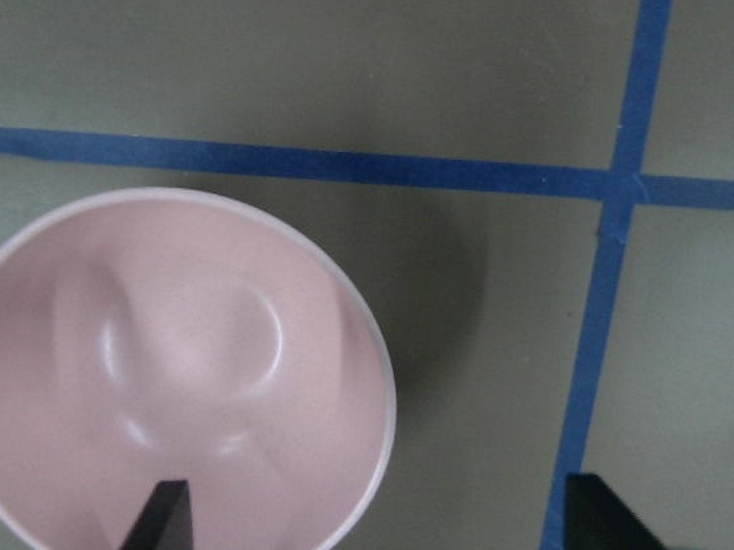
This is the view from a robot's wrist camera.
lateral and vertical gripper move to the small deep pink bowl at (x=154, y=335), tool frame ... left 7.4 centimeters, then up 2.9 centimeters
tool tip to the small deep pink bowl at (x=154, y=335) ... 10.0 centimeters
